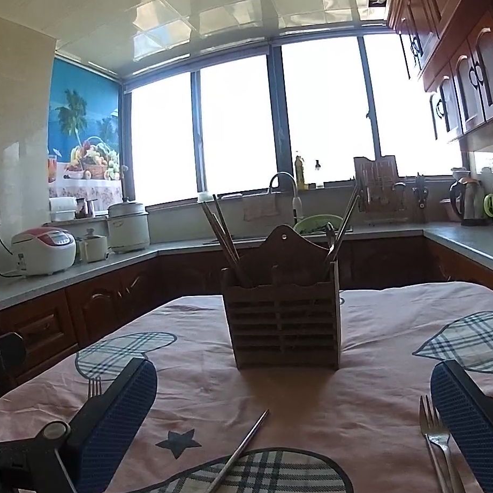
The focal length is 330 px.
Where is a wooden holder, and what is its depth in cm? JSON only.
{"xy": [286, 321], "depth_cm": 41.8}
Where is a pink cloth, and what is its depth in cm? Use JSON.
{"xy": [354, 415], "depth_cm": 30.8}
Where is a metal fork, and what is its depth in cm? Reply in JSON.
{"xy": [440, 439], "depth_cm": 24.3}
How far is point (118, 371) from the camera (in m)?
0.43
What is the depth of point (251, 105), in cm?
229.6
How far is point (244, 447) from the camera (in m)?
0.27
